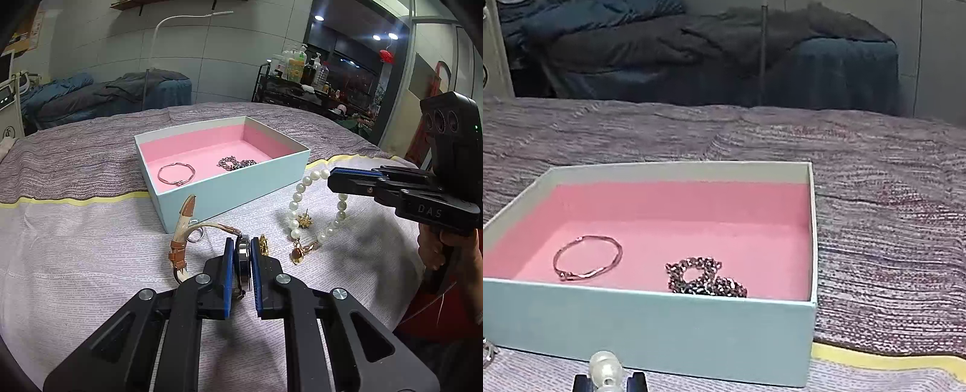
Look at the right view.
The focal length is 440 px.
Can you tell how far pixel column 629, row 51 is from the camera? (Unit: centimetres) Maybe 129.4 cm.
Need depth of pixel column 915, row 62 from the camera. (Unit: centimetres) 133.8 cm or so.
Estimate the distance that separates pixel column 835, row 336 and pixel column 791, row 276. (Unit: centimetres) Roughly 5.5 cm.
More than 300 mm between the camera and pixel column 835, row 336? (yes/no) No
